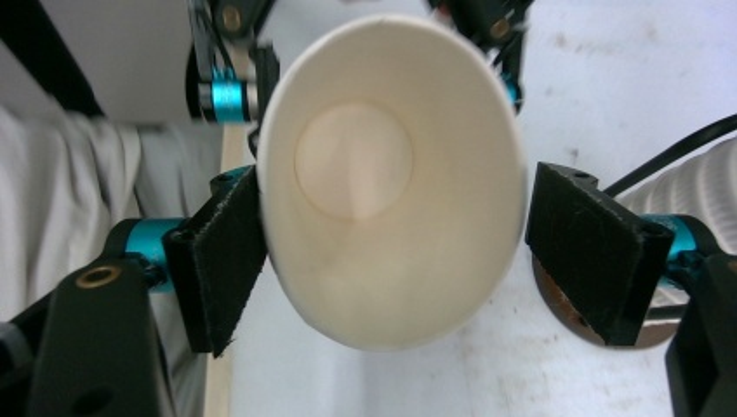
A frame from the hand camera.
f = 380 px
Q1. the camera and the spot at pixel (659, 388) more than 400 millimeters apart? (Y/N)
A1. N.

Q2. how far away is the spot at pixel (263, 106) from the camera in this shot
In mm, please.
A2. 123

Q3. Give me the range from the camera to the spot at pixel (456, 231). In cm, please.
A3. 13.3

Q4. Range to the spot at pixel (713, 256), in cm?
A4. 7.1

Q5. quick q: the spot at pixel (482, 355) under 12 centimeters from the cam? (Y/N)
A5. N.

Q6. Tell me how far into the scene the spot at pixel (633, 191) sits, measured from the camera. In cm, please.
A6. 21.5

